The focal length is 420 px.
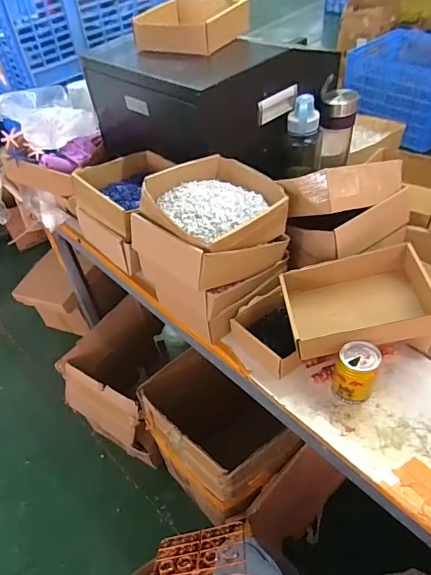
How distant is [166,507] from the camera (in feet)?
3.75

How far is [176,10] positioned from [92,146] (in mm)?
337

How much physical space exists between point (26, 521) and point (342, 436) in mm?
1061

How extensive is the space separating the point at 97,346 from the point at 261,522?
0.70 metres

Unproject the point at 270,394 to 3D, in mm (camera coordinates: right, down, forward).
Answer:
(92, 185, 687)

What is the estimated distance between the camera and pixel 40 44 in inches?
46.35

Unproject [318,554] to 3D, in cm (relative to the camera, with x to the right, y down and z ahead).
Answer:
(27.5, 70.5, 99.5)

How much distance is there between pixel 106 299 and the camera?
5.198 feet

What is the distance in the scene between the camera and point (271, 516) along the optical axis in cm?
102.5

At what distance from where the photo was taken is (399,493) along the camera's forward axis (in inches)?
21.31

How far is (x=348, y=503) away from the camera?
1.05 m

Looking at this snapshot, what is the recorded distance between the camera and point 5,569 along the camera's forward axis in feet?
3.36

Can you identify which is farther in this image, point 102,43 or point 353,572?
point 102,43

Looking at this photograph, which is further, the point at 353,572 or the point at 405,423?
the point at 353,572

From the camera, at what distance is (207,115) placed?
0.92 meters

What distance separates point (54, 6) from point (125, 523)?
54.35 inches

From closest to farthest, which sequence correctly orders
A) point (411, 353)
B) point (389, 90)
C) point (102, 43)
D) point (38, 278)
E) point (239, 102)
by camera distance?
point (411, 353)
point (239, 102)
point (102, 43)
point (38, 278)
point (389, 90)

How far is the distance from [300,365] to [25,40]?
1.06 meters

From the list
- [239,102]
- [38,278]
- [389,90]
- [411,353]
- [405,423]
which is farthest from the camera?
[389,90]

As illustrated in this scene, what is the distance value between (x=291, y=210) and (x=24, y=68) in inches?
33.93

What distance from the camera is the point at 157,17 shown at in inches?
40.47

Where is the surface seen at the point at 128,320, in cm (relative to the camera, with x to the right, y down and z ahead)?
(-28.1, 11.3, 131.6)

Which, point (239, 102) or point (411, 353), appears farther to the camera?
point (239, 102)
